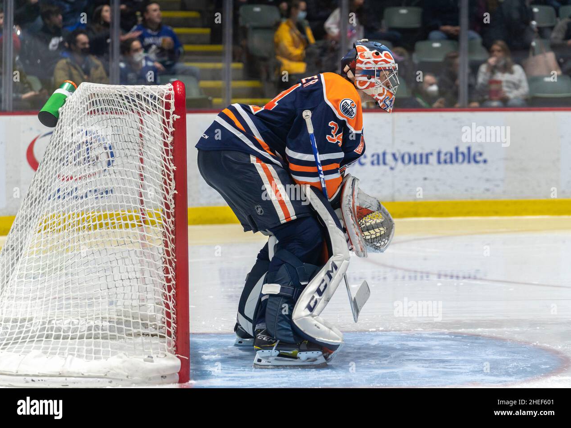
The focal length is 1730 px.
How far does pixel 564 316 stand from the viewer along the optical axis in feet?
27.2

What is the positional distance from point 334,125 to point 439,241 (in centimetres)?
699

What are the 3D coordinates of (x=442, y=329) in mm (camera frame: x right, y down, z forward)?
(708, 523, 7793)

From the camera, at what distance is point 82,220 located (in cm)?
687

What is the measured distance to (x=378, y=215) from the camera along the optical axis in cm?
691

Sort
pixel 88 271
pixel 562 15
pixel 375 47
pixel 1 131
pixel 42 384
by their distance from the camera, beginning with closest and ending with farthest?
pixel 42 384, pixel 375 47, pixel 88 271, pixel 1 131, pixel 562 15

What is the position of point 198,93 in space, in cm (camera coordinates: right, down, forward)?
(-79, -110, 1567)

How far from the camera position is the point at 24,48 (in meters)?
14.8

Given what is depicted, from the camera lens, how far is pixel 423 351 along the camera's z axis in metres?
6.95

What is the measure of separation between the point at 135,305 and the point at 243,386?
1049 millimetres

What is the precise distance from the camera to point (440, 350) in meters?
6.99

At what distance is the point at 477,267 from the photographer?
36.5 ft

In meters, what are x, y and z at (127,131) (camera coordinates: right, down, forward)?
(-0.62, -0.32, 6.74)

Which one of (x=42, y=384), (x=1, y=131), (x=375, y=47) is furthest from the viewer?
(x=1, y=131)

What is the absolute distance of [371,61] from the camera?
22.0 feet

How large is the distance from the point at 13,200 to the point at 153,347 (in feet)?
26.0

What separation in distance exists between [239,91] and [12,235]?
9.26 meters

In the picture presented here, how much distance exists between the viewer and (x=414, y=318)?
8258 millimetres

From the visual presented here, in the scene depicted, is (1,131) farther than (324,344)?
Yes

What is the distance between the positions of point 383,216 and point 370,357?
23.0 inches

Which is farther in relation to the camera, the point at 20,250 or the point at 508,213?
the point at 508,213

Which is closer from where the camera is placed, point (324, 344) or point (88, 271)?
point (324, 344)

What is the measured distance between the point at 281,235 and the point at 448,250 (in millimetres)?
6016
